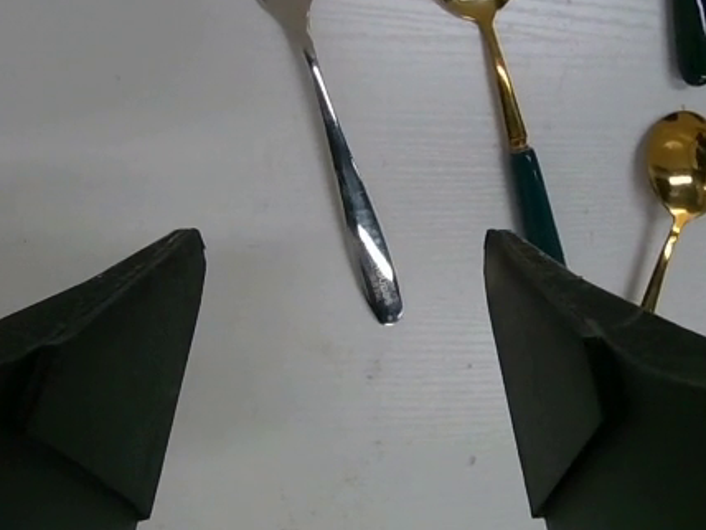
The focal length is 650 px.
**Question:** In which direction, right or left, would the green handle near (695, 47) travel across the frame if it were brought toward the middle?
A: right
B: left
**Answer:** B

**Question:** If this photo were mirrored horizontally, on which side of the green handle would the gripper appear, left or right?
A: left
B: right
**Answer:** B

